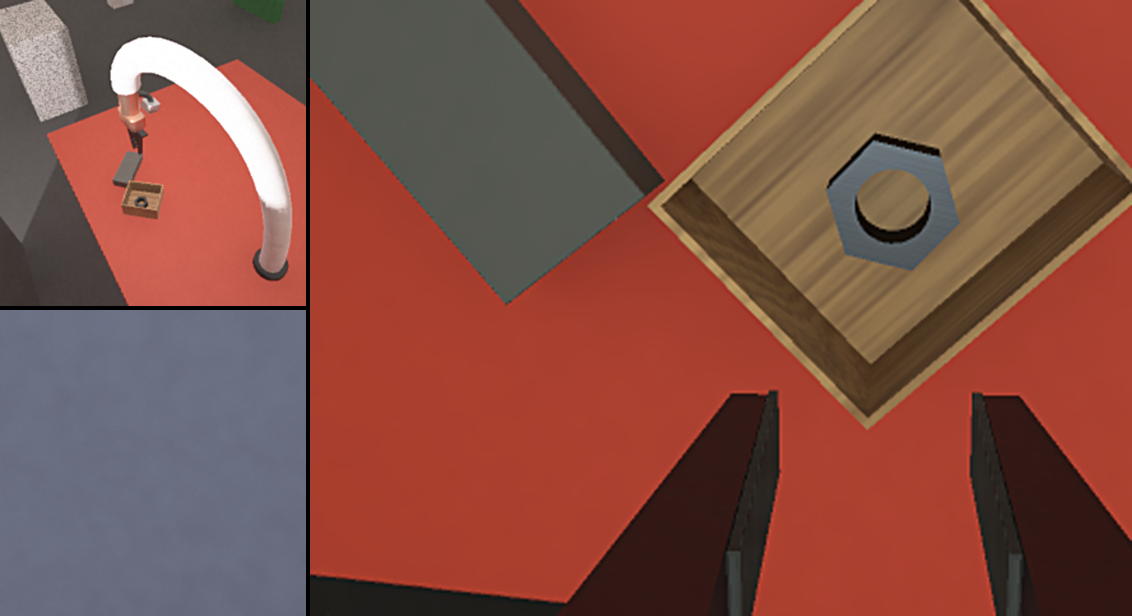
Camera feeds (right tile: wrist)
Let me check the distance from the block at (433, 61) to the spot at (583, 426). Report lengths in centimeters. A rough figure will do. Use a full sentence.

In the real scene, the block at (433, 61) and the spot at (583, 426) are separated by 14 centimeters, point to point.

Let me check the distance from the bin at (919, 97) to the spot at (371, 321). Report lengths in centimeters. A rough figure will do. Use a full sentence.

In the real scene, the bin at (919, 97) and the spot at (371, 321) are separated by 21 centimeters, point to point.

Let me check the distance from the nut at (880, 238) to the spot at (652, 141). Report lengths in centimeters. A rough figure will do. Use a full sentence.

In the real scene, the nut at (880, 238) and the spot at (652, 141) are separated by 9 centimeters, point to point.

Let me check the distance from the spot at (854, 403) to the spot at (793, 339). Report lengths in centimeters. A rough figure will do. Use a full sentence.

In the real scene, the spot at (854, 403) and the spot at (793, 339) are separated by 3 centimeters, point to point.

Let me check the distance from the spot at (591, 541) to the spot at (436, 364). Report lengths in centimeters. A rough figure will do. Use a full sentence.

In the real scene, the spot at (591, 541) and the spot at (436, 364) are separated by 9 centimeters, point to point.

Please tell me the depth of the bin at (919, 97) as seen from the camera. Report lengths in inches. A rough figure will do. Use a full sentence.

From where the picture was taken, the bin at (919, 97) is about 14 inches away.

